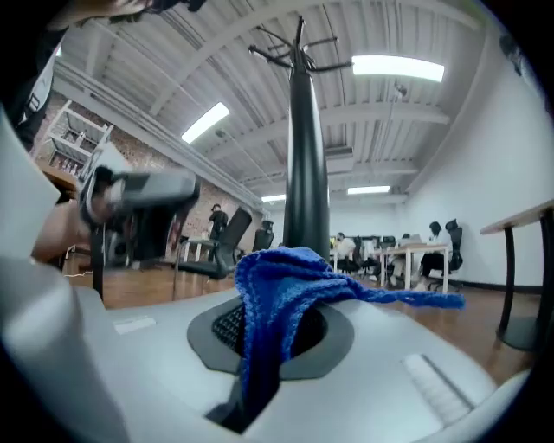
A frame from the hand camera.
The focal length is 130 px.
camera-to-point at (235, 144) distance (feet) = 8.5
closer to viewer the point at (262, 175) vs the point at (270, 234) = point at (270, 234)
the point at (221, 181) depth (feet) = 11.9
